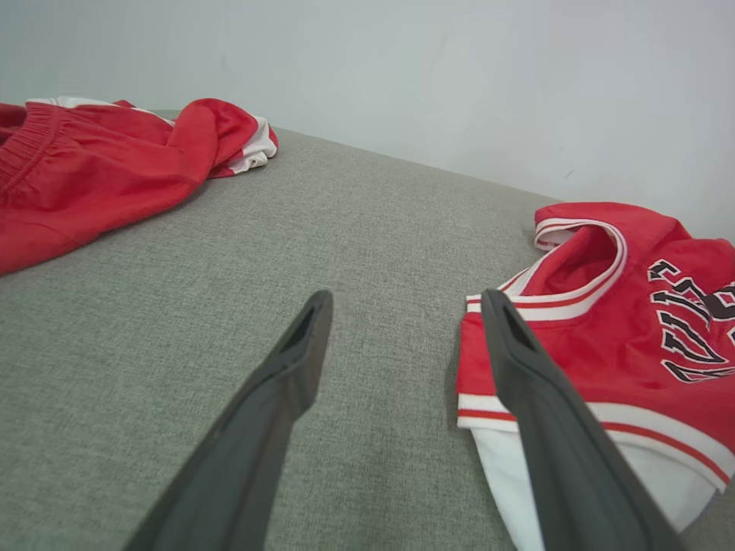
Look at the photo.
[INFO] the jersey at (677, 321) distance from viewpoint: 9 inches
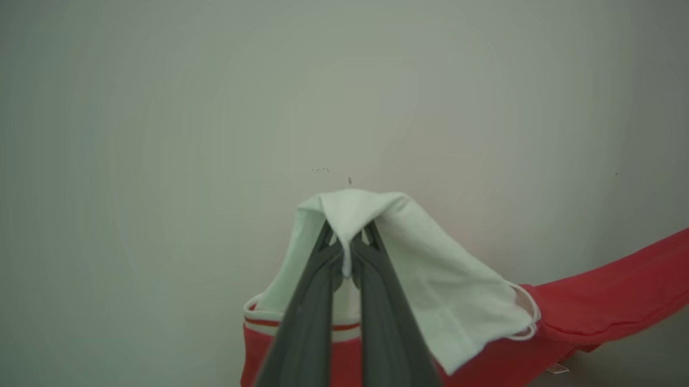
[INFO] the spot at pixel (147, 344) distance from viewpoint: 10 inches
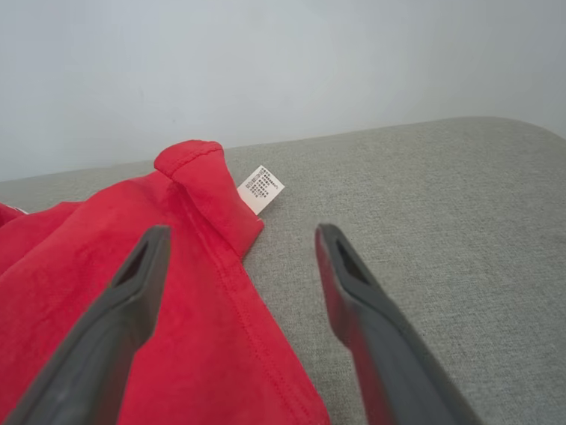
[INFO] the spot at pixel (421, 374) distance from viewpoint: 3 inches
